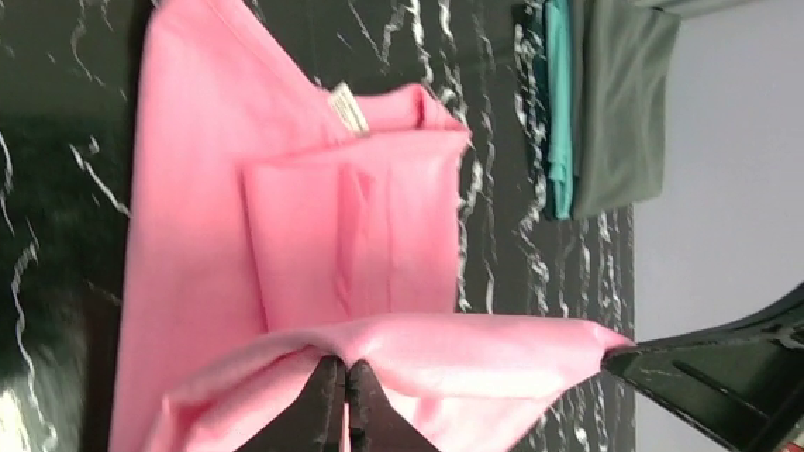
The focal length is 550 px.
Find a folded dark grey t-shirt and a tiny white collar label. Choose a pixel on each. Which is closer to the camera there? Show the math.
Folded dark grey t-shirt: pixel (621, 100), depth ~ 53.0 cm
Tiny white collar label: pixel (348, 104), depth ~ 30.0 cm
Compare the depths: 30.0 < 53.0
Closer to the camera: tiny white collar label
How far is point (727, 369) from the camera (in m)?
0.28
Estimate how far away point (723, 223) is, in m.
0.65
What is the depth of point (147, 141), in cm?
21.9
